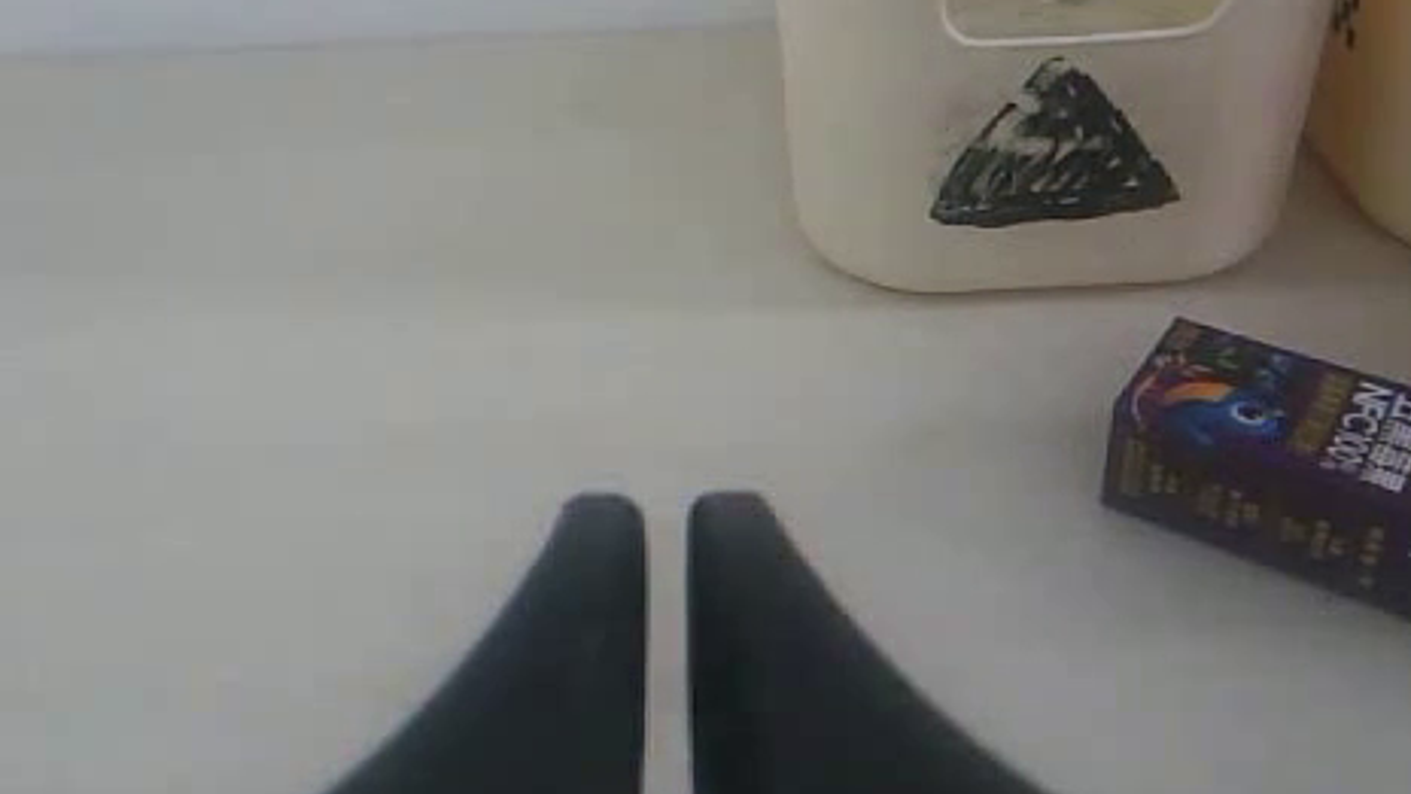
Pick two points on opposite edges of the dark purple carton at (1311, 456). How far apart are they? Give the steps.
Physical size ≈ 5.4 cm
Edges: (1271, 564), (1344, 370)
Apparent size = √((1344 - 1271)² + (564 - 370)²) = 207 px
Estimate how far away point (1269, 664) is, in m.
0.350
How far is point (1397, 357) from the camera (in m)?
0.444
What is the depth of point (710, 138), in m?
0.600
